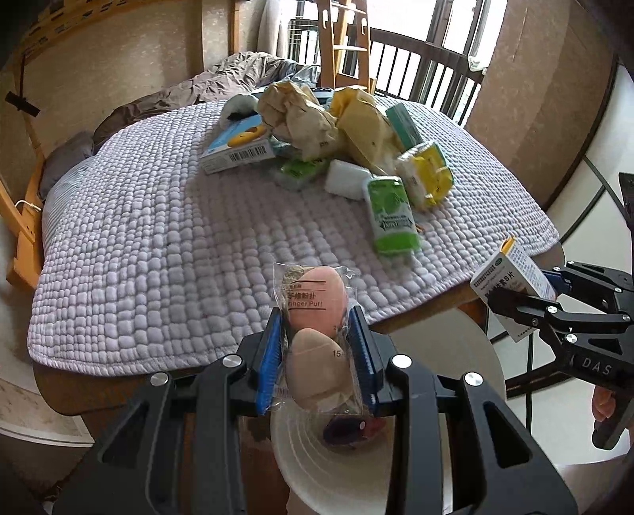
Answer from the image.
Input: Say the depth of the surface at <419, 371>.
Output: 69 mm
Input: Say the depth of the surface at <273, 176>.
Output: 218 mm
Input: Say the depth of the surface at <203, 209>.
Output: 197 mm
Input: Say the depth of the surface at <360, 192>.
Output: 207 mm
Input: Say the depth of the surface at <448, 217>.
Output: 226 mm
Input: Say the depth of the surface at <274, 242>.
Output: 184 mm
